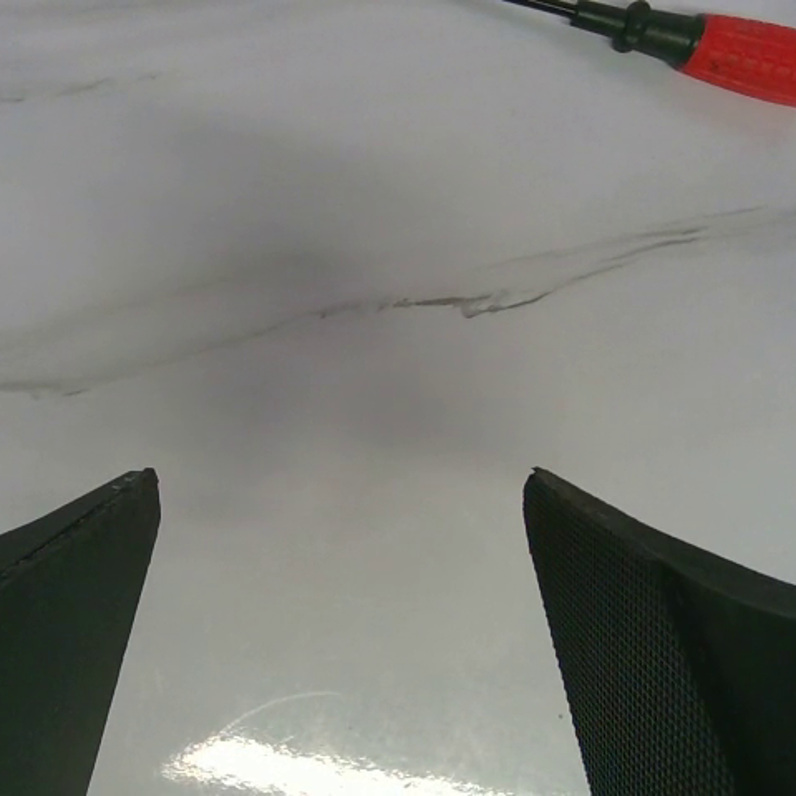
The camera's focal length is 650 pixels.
1. Estimate how much forward motion is left before the fingertips draw even with the red screwdriver.
0.15 metres
2. Check: the red screwdriver lies to the left of the end effector? Reply YES or NO.
NO
